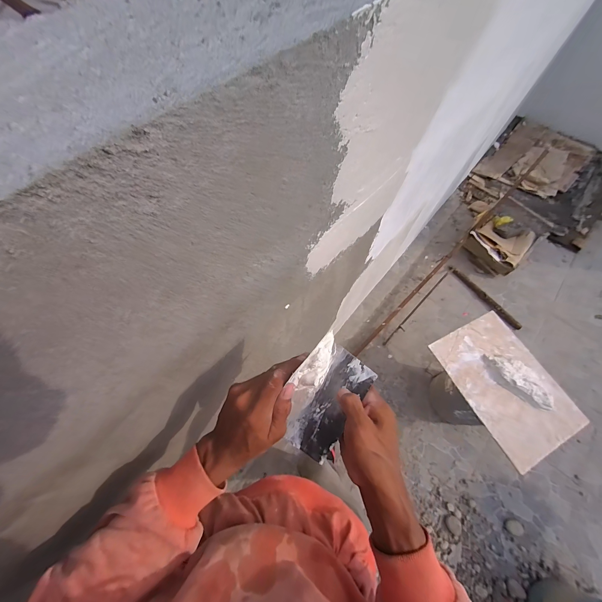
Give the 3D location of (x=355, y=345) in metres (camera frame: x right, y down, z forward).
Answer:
(0.296, 0.243, 1.496)

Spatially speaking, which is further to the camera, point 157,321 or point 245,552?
point 245,552

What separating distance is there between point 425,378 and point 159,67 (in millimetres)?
1571

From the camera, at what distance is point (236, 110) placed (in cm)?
16.6

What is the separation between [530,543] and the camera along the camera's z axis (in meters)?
1.23

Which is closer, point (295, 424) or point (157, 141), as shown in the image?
point (157, 141)

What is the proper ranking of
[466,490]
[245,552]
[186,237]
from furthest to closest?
[466,490] → [245,552] → [186,237]

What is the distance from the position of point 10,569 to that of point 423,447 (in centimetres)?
141.4

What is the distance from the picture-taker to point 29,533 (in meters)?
0.28

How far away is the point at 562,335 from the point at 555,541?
97.2cm

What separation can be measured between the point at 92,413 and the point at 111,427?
0.05m

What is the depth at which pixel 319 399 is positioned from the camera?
34.8 centimetres

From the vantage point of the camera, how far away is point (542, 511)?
1283mm

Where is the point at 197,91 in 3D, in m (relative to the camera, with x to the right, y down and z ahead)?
(-0.054, -0.110, 0.144)

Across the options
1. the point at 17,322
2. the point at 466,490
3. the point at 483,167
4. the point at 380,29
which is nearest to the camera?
the point at 17,322

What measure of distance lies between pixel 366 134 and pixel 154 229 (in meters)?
0.28

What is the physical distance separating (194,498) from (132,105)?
0.35m

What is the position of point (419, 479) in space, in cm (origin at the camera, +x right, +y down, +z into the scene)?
(54.9, 82.6, 126.5)

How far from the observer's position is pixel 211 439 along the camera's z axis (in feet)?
1.05

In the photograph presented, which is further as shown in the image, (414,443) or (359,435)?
(414,443)

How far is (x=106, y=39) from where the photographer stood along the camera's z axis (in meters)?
0.16

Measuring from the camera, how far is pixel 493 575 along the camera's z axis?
1.16 m

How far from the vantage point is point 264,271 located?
339 millimetres
